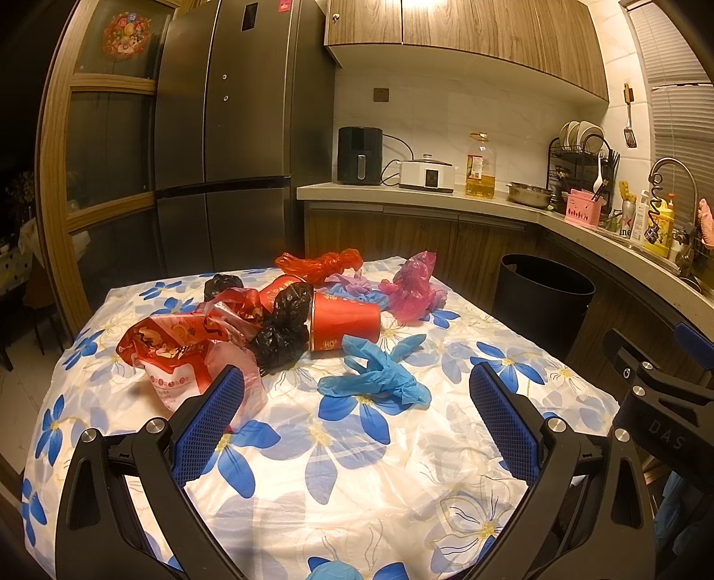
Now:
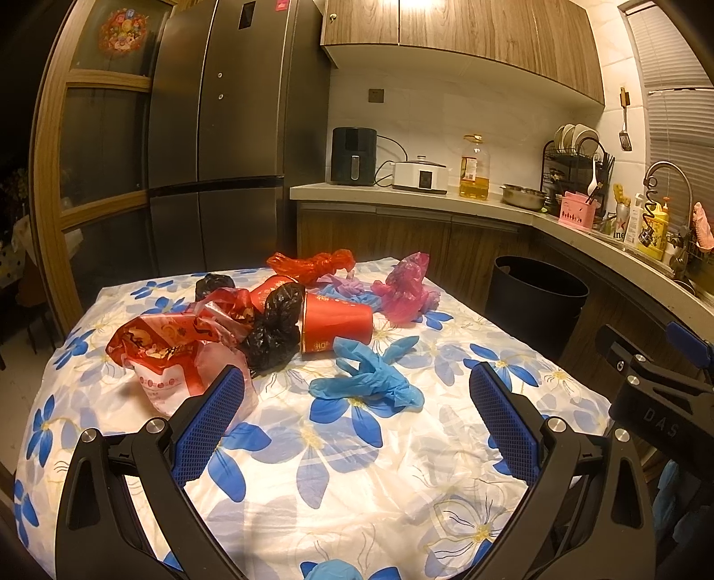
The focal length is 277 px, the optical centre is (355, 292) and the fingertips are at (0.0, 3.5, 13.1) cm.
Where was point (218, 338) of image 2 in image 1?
[228, 337]
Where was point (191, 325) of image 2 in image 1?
[200, 325]
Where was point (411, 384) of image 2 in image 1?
[418, 382]
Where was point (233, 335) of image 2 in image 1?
[242, 334]
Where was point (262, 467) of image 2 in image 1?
[271, 464]
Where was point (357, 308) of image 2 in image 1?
[365, 306]
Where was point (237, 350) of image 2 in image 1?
[247, 349]
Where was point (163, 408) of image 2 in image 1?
[174, 406]
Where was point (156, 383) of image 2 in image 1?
[167, 382]
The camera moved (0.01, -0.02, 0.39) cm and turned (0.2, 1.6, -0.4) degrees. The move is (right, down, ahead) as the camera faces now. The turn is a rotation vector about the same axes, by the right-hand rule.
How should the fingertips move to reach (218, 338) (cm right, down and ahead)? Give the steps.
In image 1: (228, 337)
Lens distortion: too large to triangulate
Estimated depth ≈ 25.5 cm
Right of the camera ≈ -14.0 cm
Down from the camera ≈ 4.7 cm
Offset = (right, down, depth) − fingertips = (-14.0, 4.7, 25.5) − (0.0, 3.5, 13.1) = (-14.0, 1.2, 12.4) cm
Between the fingers? no
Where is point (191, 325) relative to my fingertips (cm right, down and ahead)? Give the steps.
In image 1: (200, 325)
Lens distortion: too large to triangulate
Estimated depth ≈ 23.4 cm
Right of the camera ≈ -16.1 cm
Down from the camera ≈ 3.3 cm
Offset = (right, down, depth) − fingertips = (-16.1, 3.3, 23.4) − (0.0, 3.5, 13.1) = (-16.1, -0.2, 10.3) cm
Between the fingers? no
